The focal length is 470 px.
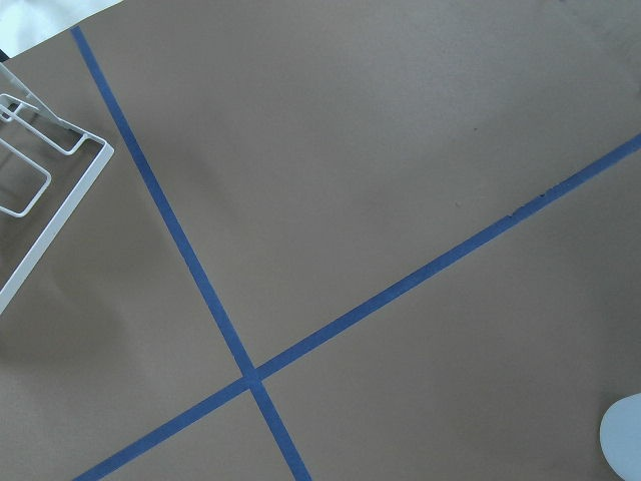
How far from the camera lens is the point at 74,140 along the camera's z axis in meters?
0.422

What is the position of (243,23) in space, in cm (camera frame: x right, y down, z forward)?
(-7.5, -21.3, 45.1)

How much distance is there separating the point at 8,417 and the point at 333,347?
25.1 cm

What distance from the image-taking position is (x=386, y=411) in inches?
12.89

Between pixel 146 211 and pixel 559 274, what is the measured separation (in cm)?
33.2

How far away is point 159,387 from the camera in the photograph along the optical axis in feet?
1.137

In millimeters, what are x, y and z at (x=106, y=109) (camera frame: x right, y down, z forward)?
(-199, -124, 433)

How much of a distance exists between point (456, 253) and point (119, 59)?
0.364 metres

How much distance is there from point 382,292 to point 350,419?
0.094 metres

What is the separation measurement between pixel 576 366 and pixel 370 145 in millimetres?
229

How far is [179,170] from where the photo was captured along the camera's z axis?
0.404 meters

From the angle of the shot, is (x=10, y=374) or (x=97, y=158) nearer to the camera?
(x=10, y=374)

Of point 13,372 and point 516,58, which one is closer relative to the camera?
point 13,372

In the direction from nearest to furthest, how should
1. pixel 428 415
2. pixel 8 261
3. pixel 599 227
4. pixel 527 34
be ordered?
pixel 428 415 < pixel 599 227 < pixel 8 261 < pixel 527 34

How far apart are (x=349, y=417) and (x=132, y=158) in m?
0.285

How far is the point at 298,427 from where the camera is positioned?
1.079 ft

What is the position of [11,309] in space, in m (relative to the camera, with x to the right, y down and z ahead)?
(-0.251, 0.054, 0.377)

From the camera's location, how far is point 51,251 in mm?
390

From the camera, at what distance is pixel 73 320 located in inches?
14.53

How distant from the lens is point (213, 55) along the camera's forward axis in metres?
0.442

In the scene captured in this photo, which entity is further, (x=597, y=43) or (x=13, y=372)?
(x=597, y=43)

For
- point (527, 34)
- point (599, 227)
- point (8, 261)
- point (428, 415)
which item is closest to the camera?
point (428, 415)

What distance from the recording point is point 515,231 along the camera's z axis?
361mm
